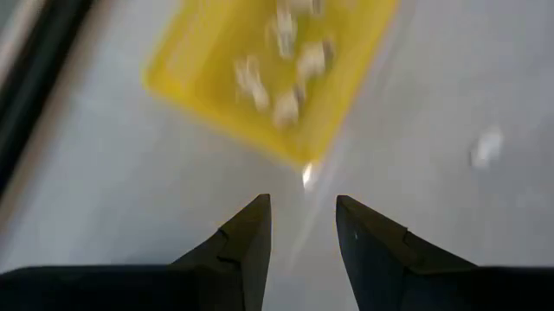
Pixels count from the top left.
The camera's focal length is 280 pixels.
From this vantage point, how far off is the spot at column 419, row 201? about 243 millimetres
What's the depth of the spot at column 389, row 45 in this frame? about 239 millimetres
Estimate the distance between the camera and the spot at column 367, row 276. about 78 millimetres
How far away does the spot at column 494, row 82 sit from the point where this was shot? about 255 millimetres
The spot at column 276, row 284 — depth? about 224 millimetres
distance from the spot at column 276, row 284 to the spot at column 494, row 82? about 265 millimetres
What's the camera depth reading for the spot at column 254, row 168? about 221 millimetres
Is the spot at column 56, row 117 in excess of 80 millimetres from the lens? yep
